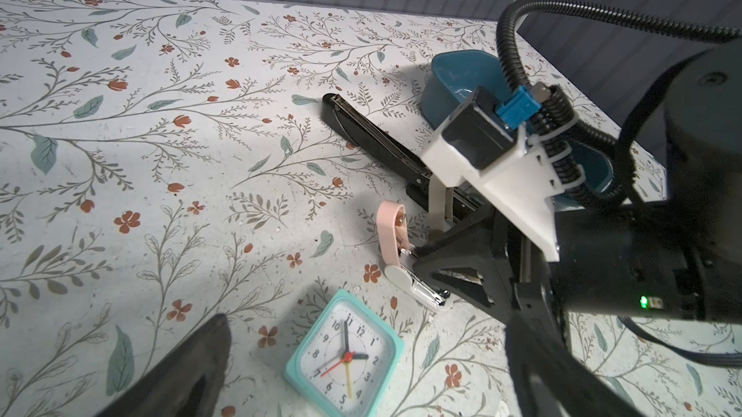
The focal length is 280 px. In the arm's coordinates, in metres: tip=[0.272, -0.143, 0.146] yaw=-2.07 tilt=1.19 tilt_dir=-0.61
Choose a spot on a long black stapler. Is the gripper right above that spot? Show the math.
Long black stapler: pixel (369, 136)
Where the gripper would land: (317, 374)
Gap right in the image ≈ 0.036 m
Gap up in the image ≈ 0.204 m
Image right, in the arm's axes = (cos(yaw), sin(yaw)) = (cos(-2.07), sin(-2.07)) = (-0.479, -0.878)
Image up, in the arm's axes = (-sin(yaw), cos(yaw)) = (0.878, -0.479)
Move = gap right × image right + gap up × image up = 0.036 × (-0.479, -0.878) + 0.204 × (0.878, -0.479) = (0.162, -0.129) m
New position = tip + move = (0.272, -0.143) + (0.162, -0.129) = (0.434, -0.272) m
Length of the move = √(0.162² + (-0.129)²) = 0.207 m
Lined up (within 0.02 m)? 0.207 ≥ 0.02, so no
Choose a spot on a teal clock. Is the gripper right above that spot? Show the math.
Teal clock: pixel (347, 355)
Where the gripper would land: (317, 374)
Gap right in the image ≈ 0.019 m
Gap up in the image ≈ 0.009 m
Image right, in the arm's axes = (cos(yaw), sin(yaw)) = (cos(-2.07), sin(-2.07)) = (-0.479, -0.878)
Image up, in the arm's axes = (-sin(yaw), cos(yaw)) = (0.878, -0.479)
Move = gap right × image right + gap up × image up = 0.019 × (-0.479, -0.878) + 0.009 × (0.878, -0.479) = (-0.001, -0.021) m
New position = tip + move = (0.272, -0.143) + (-0.001, -0.021) = (0.271, -0.164) m
Length of the move = √((-0.001)² + (-0.021)²) = 0.021 m
Lined up (within 0.02 m)? 0.021 ≥ 0.02, so no
